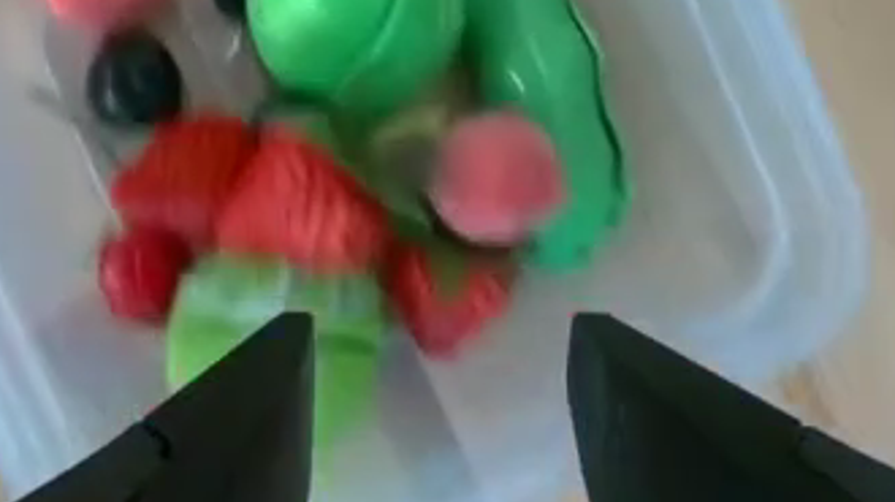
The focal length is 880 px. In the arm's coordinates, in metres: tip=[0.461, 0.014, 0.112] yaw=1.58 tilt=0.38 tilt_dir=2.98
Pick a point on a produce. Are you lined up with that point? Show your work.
Produce: pixel (318, 199)
Spot straight below the gripper: (398, 301)
Gap right in the image ≈ -0.019 m
Gap up in the image ≈ 0.023 m
Image right, in the arm's axes = (cos(yaw), sin(yaw)) = (cos(1.58), sin(1.58)) = (-0.009, 1.000)
Image up, in the arm's axes = (-sin(yaw), cos(yaw)) = (-1.000, -0.009)
Move = gap right × image right + gap up × image up = -0.019 × (-0.009, 1.000) + 0.023 × (-1.000, -0.009) = (-0.023, -0.019) m
Goal = tip + move = (0.461, 0.014) + (-0.023, -0.019) = (0.438, -0.005) m
Distance to move = √((-0.023)² + (-0.019)²) = 0.030 m
Lined up (within 0.02 m)? 0.030 ≥ 0.02, so no
